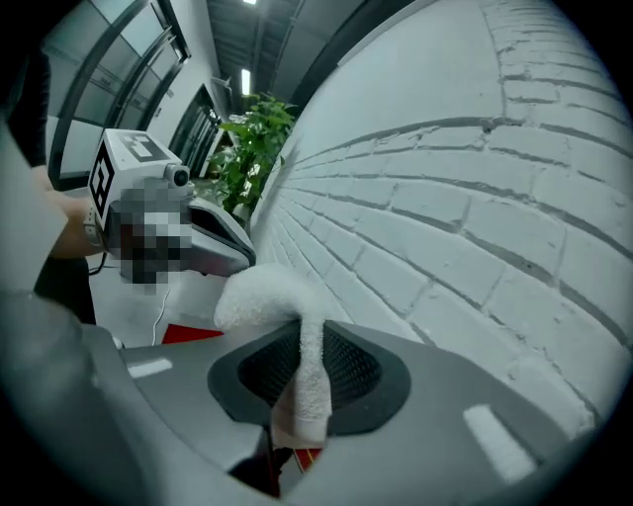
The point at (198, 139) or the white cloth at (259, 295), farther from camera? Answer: The point at (198, 139)
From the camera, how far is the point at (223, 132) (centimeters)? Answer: 505.9 cm
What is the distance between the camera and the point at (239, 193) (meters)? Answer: 1.222 m
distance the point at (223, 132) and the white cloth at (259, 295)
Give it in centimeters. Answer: 821.2 cm
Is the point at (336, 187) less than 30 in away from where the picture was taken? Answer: Yes
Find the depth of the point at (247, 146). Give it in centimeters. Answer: 103.6 cm
